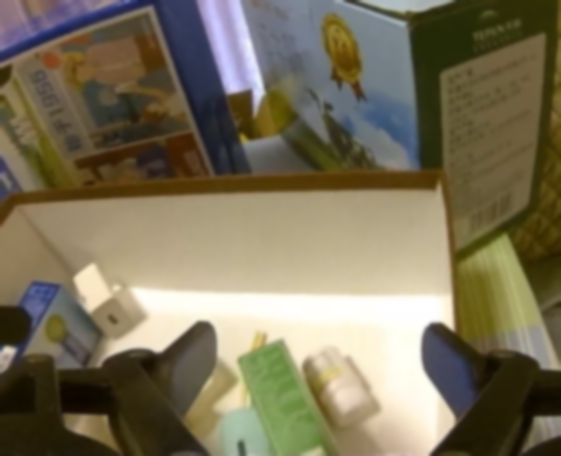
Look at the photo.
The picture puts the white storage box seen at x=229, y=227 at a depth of 31.0 centimeters.
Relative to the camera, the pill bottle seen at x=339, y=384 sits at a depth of 26.3 centimeters.
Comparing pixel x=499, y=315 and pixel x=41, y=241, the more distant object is pixel x=41, y=241.
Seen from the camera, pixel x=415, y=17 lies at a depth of 19.7 centimeters.
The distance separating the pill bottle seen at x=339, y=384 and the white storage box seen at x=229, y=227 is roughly 12.6 centimeters.
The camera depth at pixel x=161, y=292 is 38.8 centimeters.
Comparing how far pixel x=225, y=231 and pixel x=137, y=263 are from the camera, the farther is pixel x=137, y=263.
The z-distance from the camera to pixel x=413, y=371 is 28.7 centimeters.
